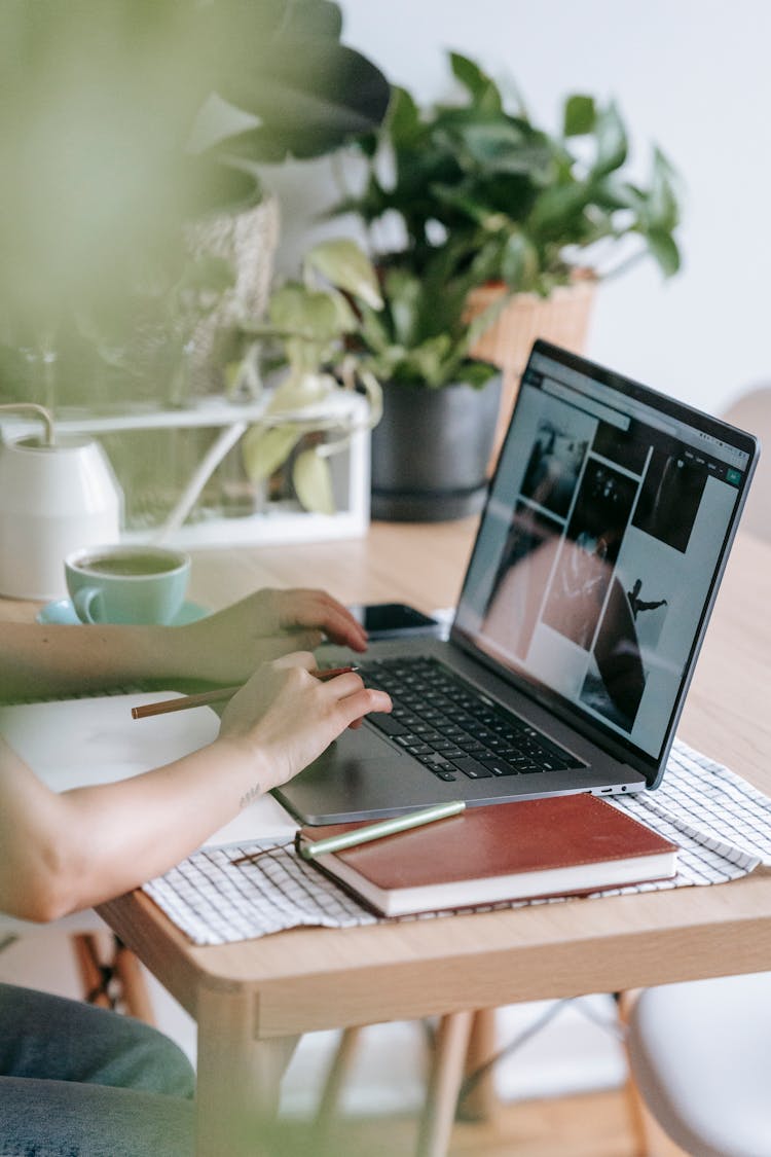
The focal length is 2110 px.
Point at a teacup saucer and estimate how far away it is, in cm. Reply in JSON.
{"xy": [71, 617], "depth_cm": 151.4}
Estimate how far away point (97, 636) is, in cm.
140.6
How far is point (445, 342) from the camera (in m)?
1.904
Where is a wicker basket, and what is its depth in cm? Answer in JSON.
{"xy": [526, 329], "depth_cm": 201.1}
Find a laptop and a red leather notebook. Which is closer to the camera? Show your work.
Laptop: pixel (556, 611), depth ≈ 138.9 cm
Red leather notebook: pixel (500, 857), depth ≈ 114.5 cm
Depths: 114.5 < 138.9
Closer: red leather notebook
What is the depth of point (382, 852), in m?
1.144
